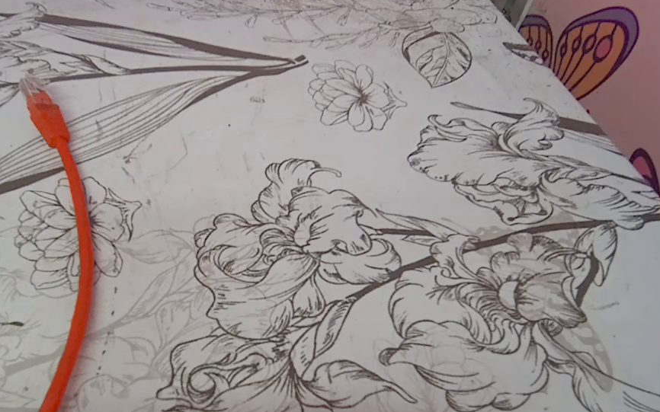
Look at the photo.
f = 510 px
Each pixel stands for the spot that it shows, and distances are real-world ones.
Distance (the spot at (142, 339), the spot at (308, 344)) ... 0.06 meters
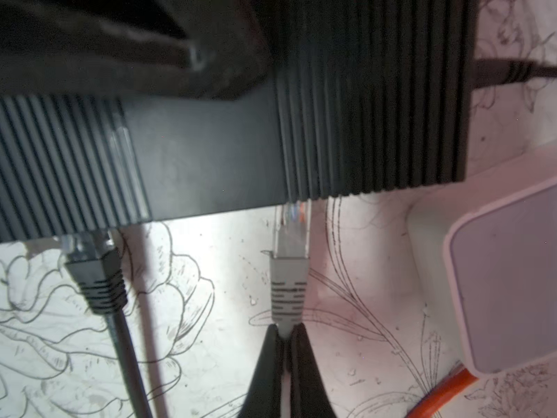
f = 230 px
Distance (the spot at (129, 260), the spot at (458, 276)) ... 0.12 meters
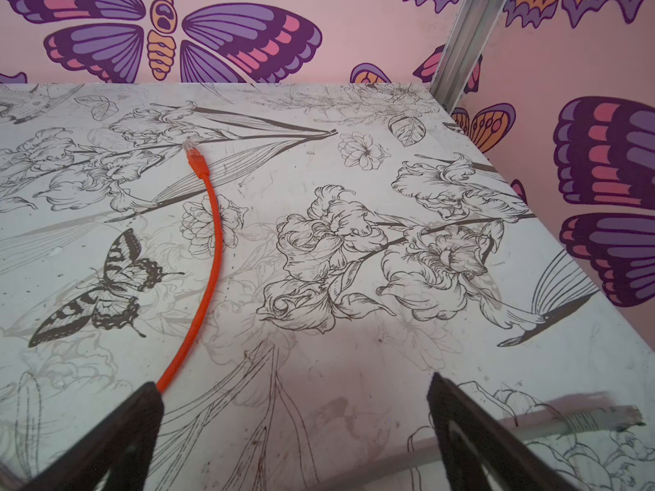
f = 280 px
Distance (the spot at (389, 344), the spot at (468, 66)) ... 0.41 meters
